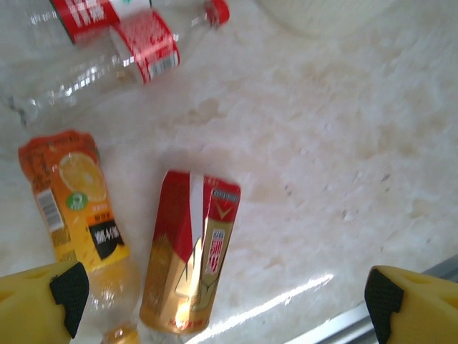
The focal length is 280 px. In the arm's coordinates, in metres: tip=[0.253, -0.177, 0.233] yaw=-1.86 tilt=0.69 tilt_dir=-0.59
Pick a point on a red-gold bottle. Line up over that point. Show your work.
Red-gold bottle: pixel (193, 251)
Going straight down, the gripper lands at: (185, 249)
Error right in the image ≈ 0.007 m
Error up in the image ≈ -0.002 m
Image right, in the arm's axes = (cos(yaw), sin(yaw)) = (cos(-1.86), sin(-1.86)) = (-0.285, -0.958)
Image up, in the arm's axes = (-sin(yaw), cos(yaw)) = (0.958, -0.285)
Move = error right · image right + error up · image up = 0.007 · (-0.285, -0.958) + (-0.002) · (0.958, -0.285) = (-0.004, -0.006) m
Target = tip + move = (0.253, -0.177) + (-0.004, -0.006) = (0.249, -0.183) m
Length of the move = √((-0.004)² + (-0.006)²) = 0.007 m
Lined up before moving (within 0.02 m)? 0.007 < 0.02, so yes
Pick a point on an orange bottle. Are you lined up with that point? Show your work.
Orange bottle: pixel (75, 208)
Going straight down, the gripper lands at: (185, 249)
Error right in the image ≈ -0.091 m
Error up in the image ≈ 0.032 m
Image right, in the arm's axes = (cos(yaw), sin(yaw)) = (cos(-1.86), sin(-1.86)) = (-0.285, -0.958)
Image up, in the arm's axes = (-sin(yaw), cos(yaw)) = (0.958, -0.285)
Move = error right · image right + error up · image up = -0.091 · (-0.285, -0.958) + 0.032 · (0.958, -0.285) = (0.057, 0.078) m
Target = tip + move = (0.253, -0.177) + (0.057, 0.078) = (0.310, -0.099) m
Length of the move = √(0.057² + 0.078²) = 0.097 m
Lined up (within 0.02 m)? 0.097 ≥ 0.02, so no
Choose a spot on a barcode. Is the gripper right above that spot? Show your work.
Barcode: pixel (49, 212)
Going straight down, the gripper lands at: (185, 249)
Error right in the image ≈ -0.112 m
Error up in the image ≈ 0.029 m
Image right, in the arm's axes = (cos(yaw), sin(yaw)) = (cos(-1.86), sin(-1.86)) = (-0.285, -0.958)
Image up, in the arm's axes = (-sin(yaw), cos(yaw)) = (0.958, -0.285)
Move = error right · image right + error up · image up = -0.112 · (-0.285, -0.958) + 0.029 · (0.958, -0.285) = (0.060, 0.099) m
Target = tip + move = (0.253, -0.177) + (0.060, 0.099) = (0.313, -0.078) m
Length of the move = √(0.060² + 0.099²) = 0.116 m
Lined up (within 0.02 m)? 0.116 ≥ 0.02, so no
